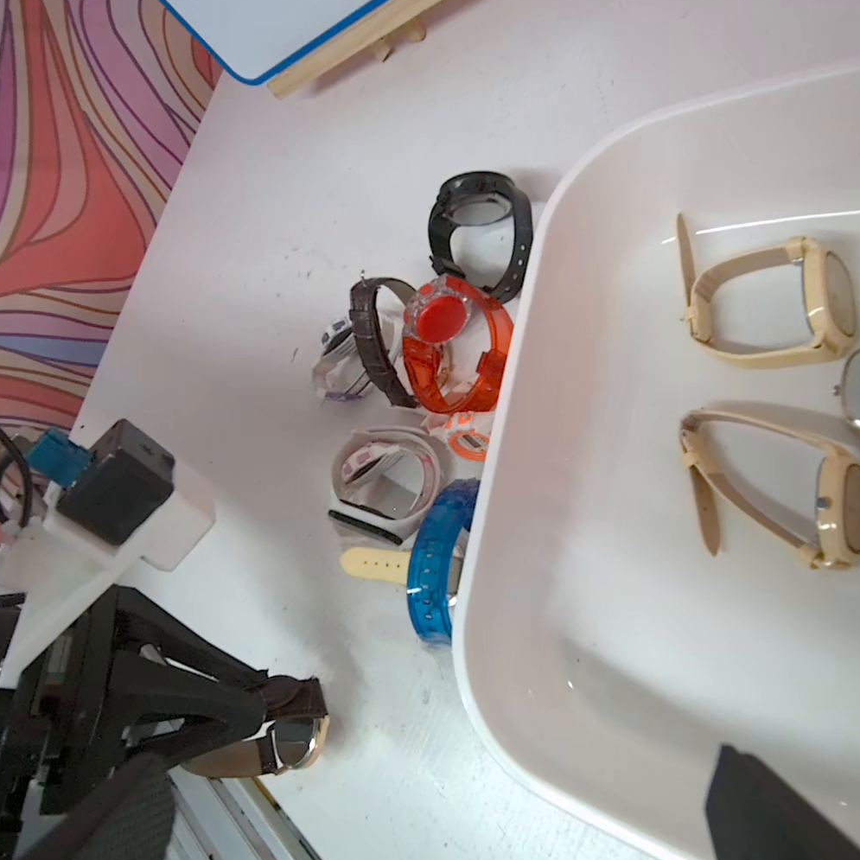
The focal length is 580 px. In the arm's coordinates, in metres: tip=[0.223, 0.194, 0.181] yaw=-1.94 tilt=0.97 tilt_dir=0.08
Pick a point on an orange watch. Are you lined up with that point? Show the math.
Orange watch: pixel (437, 315)
Going straight down, the gripper lands at: (685, 738)
Error right in the picture ~ -0.097 m
Error up in the picture ~ 0.199 m
Picture right, in the arm's axes = (cos(yaw), sin(yaw)) = (cos(-1.94), sin(-1.94)) = (-0.361, -0.933)
Picture up, in the arm's axes = (-sin(yaw), cos(yaw)) = (0.933, -0.361)
Move = error right * picture right + error up * picture up = -0.097 * (-0.361, -0.933) + 0.199 * (0.933, -0.361) = (0.221, 0.019) m
New position = tip + move = (0.223, 0.194) + (0.221, 0.019) = (0.444, 0.213) m
Length of the move = sqrt(0.221**2 + 0.019**2) = 0.222 m
Lined up (within 0.02 m)? 0.222 >= 0.02, so no
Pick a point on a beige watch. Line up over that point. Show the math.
Beige watch: pixel (835, 549)
Going straight down, the gripper lands at: (685, 738)
Error right in the picture ~ 0.062 m
Error up in the picture ~ 0.058 m
Picture right, in the arm's axes = (cos(yaw), sin(yaw)) = (cos(-1.94), sin(-1.94)) = (-0.361, -0.933)
Picture up, in the arm's axes = (-sin(yaw), cos(yaw)) = (0.933, -0.361)
Move = error right * picture right + error up * picture up = 0.062 * (-0.361, -0.933) + 0.058 * (0.933, -0.361) = (0.032, -0.079) m
New position = tip + move = (0.223, 0.194) + (0.032, -0.079) = (0.255, 0.115) m
Length of the move = sqrt(0.032**2 + (-0.079)**2) = 0.085 m
Lined up before moving (within 0.02 m)? 0.085 >= 0.02, so no
